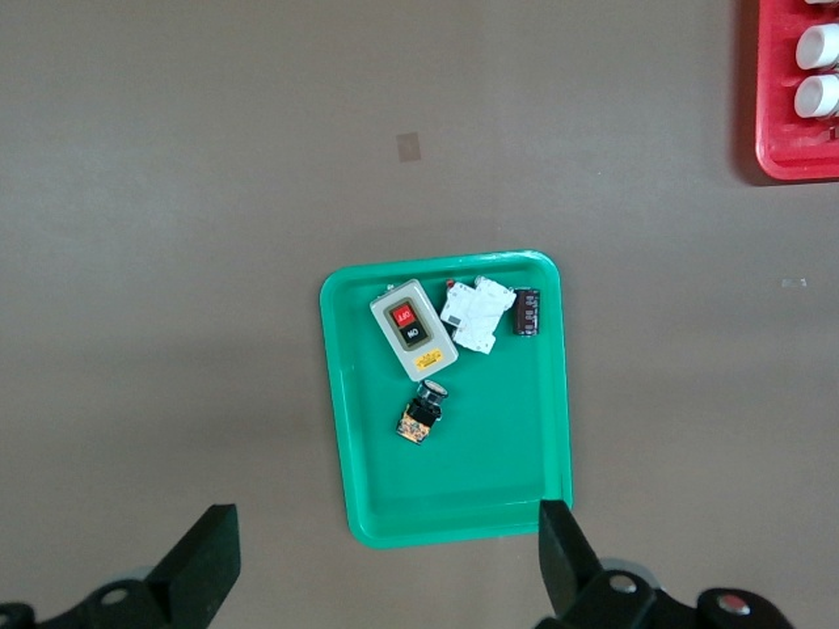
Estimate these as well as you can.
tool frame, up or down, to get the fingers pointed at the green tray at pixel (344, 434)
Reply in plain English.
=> In the tool frame, pointing straight at the green tray at pixel (344, 434) requires the gripper to move down.
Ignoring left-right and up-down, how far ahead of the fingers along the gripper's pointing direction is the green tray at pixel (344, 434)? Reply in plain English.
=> The green tray at pixel (344, 434) lies ahead of the gripper tips, along the gripper axis, by 0.403 meters.
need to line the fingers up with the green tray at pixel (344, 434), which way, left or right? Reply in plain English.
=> In the photo, the green tray at pixel (344, 434) is found to the left of the gripper.
